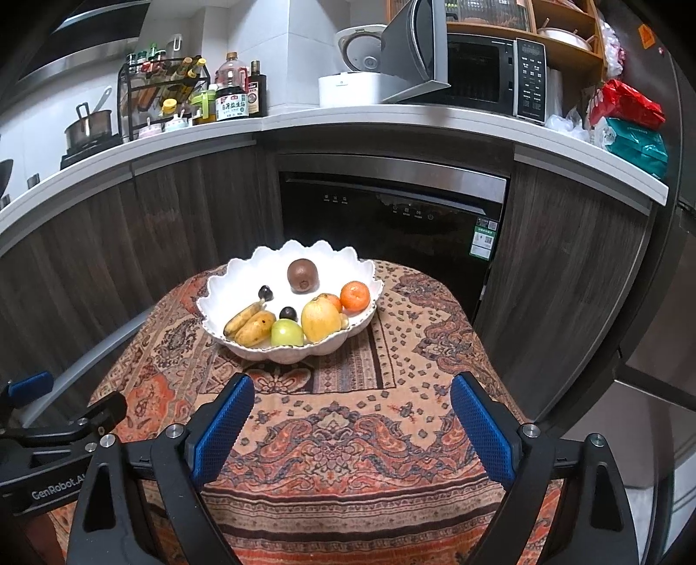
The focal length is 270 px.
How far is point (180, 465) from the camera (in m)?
0.053
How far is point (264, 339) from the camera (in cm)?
35.0
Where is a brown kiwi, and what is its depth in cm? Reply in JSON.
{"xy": [303, 277], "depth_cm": 45.6}
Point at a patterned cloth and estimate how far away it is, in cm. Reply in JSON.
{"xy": [353, 462], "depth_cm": 24.1}
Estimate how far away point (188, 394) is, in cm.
29.5
